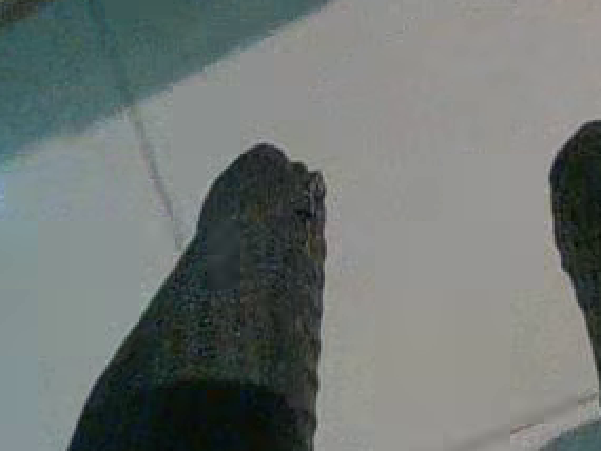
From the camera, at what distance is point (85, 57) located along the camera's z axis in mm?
748

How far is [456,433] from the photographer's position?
2.167 ft

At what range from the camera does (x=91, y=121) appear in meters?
0.76

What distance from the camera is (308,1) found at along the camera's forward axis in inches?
26.80

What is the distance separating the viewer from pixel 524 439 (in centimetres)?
64.4

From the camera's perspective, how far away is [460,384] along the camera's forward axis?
65.7 cm

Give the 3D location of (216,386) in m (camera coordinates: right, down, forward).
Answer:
(-0.006, 0.012, 0.068)

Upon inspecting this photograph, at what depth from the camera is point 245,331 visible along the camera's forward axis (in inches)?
2.78

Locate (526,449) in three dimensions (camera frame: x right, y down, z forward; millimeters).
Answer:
(167, 164, 644)

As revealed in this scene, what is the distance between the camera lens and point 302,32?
0.69 m

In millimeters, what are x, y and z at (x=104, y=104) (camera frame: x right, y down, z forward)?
(-166, -105, 746)

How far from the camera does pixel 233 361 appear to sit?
6.9cm
